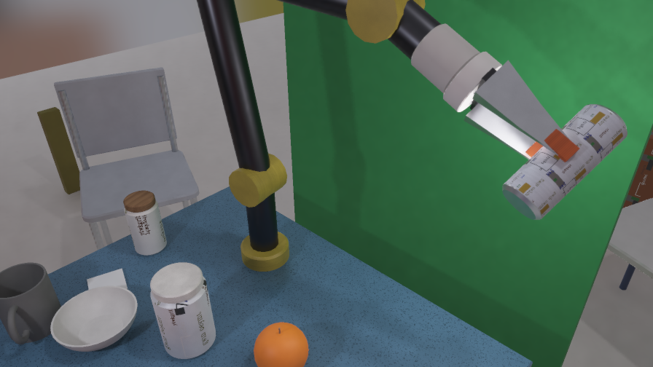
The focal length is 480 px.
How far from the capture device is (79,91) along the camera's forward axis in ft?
6.373

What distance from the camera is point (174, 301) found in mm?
668

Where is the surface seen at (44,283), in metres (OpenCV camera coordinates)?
(-0.437, 0.155, 0.749)

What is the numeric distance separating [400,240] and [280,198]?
5.427ft

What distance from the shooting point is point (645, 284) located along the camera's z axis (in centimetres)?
211.7

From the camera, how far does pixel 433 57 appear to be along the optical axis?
0.543m

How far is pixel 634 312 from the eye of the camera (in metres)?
1.980

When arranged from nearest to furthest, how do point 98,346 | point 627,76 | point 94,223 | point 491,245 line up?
1. point 627,76
2. point 98,346
3. point 491,245
4. point 94,223

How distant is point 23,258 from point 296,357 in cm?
215.3

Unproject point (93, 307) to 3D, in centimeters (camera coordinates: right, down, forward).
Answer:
(-38.7, 20.7, 80.4)

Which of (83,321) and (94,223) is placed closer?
(83,321)

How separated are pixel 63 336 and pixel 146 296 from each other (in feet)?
0.463

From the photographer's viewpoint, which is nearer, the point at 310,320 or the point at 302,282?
the point at 310,320

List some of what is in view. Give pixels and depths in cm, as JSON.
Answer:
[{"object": "can", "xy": [561, 175], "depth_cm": 49.8}, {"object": "jar", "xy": [144, 223], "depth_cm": 89.3}, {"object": "mug", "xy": [28, 305], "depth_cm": 73.2}, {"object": "bowl", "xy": [95, 318], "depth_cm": 79.8}]

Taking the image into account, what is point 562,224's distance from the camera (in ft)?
2.710

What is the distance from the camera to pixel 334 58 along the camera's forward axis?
1.042 metres

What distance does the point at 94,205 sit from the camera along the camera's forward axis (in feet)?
6.107

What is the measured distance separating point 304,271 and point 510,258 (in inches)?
15.60
